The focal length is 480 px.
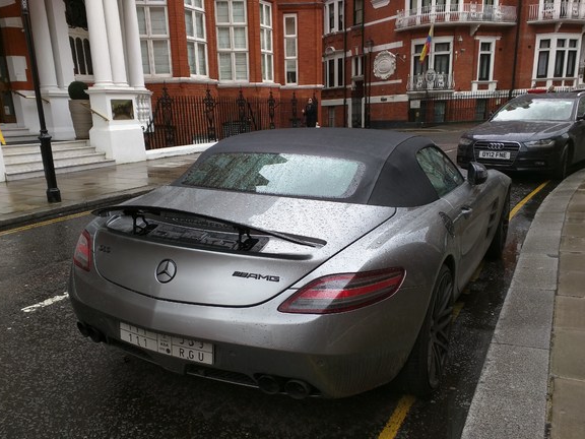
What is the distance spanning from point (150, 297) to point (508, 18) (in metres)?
39.6

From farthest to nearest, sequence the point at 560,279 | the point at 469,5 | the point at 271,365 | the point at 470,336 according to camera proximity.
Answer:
the point at 469,5 > the point at 560,279 > the point at 470,336 > the point at 271,365

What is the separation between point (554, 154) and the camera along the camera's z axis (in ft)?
30.1

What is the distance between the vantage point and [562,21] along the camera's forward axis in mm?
35241

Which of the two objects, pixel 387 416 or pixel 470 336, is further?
pixel 470 336

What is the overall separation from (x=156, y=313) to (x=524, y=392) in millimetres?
2013

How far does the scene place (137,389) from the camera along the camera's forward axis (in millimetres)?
2794

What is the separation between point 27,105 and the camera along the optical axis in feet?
50.7

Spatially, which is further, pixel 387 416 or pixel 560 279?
pixel 560 279

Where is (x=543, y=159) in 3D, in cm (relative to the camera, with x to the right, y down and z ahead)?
(473, -114, 912)

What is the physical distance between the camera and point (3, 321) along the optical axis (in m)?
3.80

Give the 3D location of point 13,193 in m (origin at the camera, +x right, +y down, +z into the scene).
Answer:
(-5.67, -0.53, 9.61)

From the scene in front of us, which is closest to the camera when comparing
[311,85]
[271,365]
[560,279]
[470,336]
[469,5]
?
[271,365]

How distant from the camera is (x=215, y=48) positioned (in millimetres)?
21587

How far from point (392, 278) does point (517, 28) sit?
130 feet

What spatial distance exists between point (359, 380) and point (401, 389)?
22.7 inches

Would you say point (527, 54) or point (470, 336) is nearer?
point (470, 336)

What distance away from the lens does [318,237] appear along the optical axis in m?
2.30

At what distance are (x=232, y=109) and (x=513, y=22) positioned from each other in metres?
25.1

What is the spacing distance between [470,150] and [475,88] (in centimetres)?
2946

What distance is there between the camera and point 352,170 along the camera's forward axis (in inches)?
117

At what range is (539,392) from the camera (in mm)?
2637

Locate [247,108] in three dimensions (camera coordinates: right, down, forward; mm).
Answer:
(-2059, -5052, 21726)
